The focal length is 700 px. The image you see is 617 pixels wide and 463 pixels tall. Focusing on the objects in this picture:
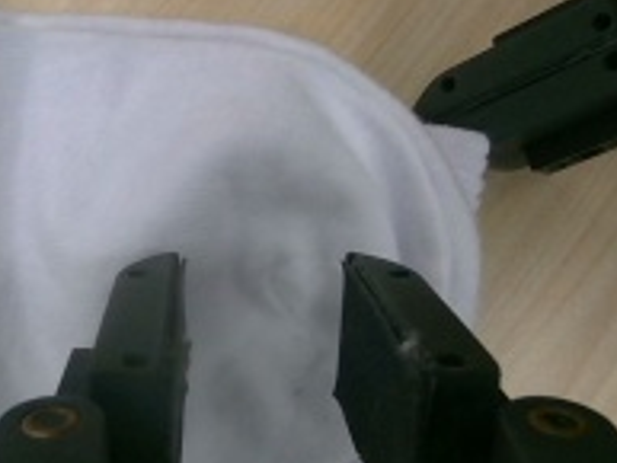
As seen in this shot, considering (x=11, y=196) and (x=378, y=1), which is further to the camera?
(x=378, y=1)

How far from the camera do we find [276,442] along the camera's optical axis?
0.11 meters

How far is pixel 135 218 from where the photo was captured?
10.3 cm

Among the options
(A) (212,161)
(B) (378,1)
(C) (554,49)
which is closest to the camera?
(A) (212,161)

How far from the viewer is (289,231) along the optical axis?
4.19 inches

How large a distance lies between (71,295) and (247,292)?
0.03 meters

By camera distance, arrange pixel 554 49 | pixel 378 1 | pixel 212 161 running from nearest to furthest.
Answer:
pixel 212 161 < pixel 554 49 < pixel 378 1

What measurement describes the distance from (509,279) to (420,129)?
0.07m

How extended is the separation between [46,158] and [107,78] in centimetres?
1.6

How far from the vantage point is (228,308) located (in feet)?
0.35

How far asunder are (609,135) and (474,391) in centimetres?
7.0

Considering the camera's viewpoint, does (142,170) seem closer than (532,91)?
Yes

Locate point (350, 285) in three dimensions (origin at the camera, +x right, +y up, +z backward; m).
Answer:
(0.005, -0.007, -0.095)

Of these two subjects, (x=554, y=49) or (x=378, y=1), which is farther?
(x=378, y=1)

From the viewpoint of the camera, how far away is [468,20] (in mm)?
164

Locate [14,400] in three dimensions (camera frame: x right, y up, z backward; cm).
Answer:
(-4.8, -2.8, -10.6)

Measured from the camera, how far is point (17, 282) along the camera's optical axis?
0.11m

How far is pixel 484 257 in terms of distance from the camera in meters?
0.16

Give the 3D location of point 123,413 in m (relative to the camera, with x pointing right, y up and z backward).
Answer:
(-0.019, -0.019, -0.069)

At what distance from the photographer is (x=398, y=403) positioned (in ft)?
0.26

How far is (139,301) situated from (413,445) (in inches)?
1.40

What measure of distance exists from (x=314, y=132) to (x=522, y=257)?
7.6 cm

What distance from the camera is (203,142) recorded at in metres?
0.10
